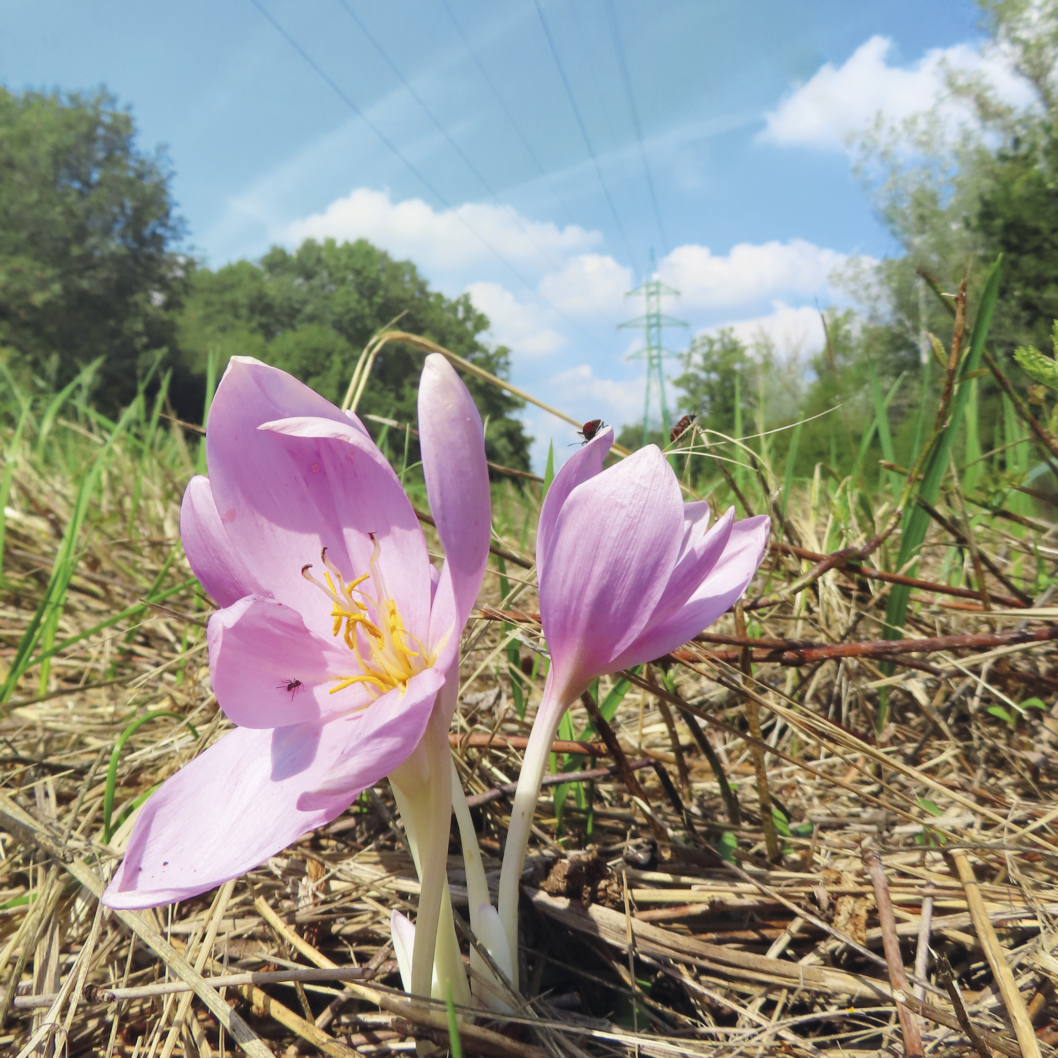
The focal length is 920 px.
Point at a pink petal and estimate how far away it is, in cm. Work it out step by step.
Pixel: (453, 492)
Opposite edges: (440, 354), (444, 666)
Apparent span = sqrt((444 - 440)^2 + (666 - 354)^2) = 312 px
Actual span: about 4.8 cm
Depth = focal length * actual span / apparent span = 920 * 4.8 / 312 = 14.2 cm
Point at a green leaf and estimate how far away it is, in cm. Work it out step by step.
Pixel: (935, 470)
Opposite edges: (878, 720), (999, 257)
Apparent span = sqrt((999 - 878)^2 + (720 - 257)^2) = 479 px
Actual span: about 12.6 cm
Depth = focal length * actual span / apparent span = 920 * 12.6 / 479 = 24.2 cm
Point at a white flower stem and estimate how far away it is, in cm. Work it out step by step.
Pixel: (525, 813)
Opposite edges: (514, 985), (548, 674)
Apparent span = sqrt((548 - 514)^2 + (985 - 674)^2) = 313 px
Actual span: about 5.2 cm
Depth = focal length * actual span / apparent span = 920 * 5.2 / 313 = 15.3 cm
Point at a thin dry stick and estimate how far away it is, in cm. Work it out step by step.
Pixel: (214, 982)
Opposite edges: (14, 1004), (366, 969)
Apparent span = sqrt((366 - 14)^2 + (1004 - 969)^2) = 354 px
Actual span: about 6.4 cm
Depth = focal length * actual span / apparent span = 920 * 6.4 / 354 = 16.6 cm
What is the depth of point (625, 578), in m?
0.145
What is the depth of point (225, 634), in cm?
13.6
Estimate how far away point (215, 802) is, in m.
0.142
